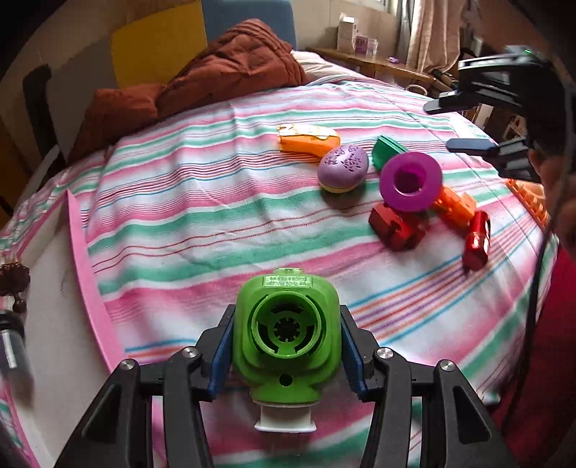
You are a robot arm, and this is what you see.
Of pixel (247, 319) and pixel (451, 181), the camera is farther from pixel (451, 181).
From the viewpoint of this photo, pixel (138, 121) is 26.0 cm away.
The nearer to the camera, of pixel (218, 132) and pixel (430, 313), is pixel (430, 313).
